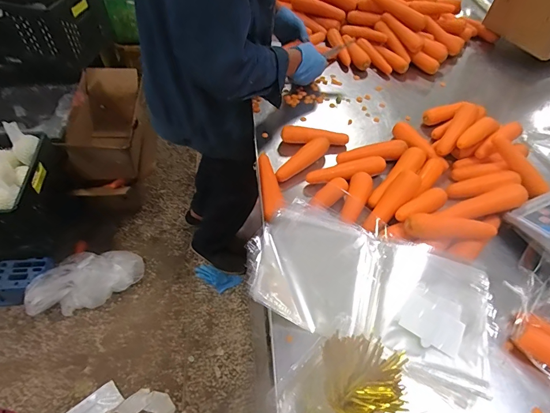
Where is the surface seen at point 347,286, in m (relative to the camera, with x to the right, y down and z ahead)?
(0.124, 0.136, 0.619)

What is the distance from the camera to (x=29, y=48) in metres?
1.407

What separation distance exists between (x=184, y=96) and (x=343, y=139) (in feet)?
1.308

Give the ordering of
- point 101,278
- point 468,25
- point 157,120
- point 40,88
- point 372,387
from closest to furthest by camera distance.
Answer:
point 372,387 → point 157,120 → point 468,25 → point 101,278 → point 40,88

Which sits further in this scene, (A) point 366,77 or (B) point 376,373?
(A) point 366,77

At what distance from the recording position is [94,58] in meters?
1.709

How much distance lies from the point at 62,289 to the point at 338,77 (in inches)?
48.59

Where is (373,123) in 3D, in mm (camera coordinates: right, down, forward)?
(255, -214, 926)

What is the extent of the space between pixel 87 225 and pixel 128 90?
0.647 metres

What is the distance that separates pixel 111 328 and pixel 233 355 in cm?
47.7

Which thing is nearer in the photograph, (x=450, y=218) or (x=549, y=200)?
(x=450, y=218)

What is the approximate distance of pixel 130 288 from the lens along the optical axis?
1481mm

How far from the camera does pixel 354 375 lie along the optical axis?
19.59 inches

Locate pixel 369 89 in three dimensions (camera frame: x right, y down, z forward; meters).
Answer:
(0.265, -0.328, 1.001)

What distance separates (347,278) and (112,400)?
1.058 m

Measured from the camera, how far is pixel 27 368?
126.1 centimetres

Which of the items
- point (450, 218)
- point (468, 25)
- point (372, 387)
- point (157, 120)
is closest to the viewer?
point (372, 387)

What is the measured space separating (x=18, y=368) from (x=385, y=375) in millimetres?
1343

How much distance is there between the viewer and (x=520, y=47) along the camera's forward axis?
1118 millimetres

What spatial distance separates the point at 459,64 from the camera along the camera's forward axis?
1154 millimetres

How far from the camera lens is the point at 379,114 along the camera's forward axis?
3.091ft

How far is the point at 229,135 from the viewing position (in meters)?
0.935

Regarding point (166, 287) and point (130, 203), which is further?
point (130, 203)
